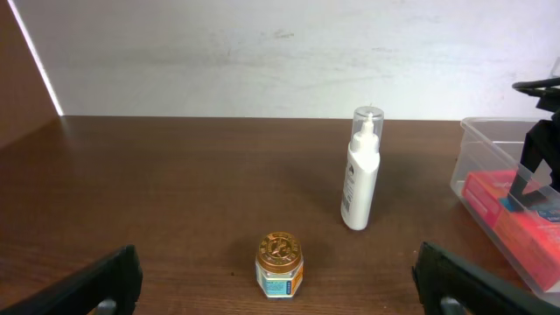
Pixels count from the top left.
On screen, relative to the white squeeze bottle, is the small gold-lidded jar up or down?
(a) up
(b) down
b
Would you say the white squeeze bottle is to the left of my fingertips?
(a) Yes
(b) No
b
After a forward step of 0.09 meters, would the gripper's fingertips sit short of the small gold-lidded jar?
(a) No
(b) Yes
b
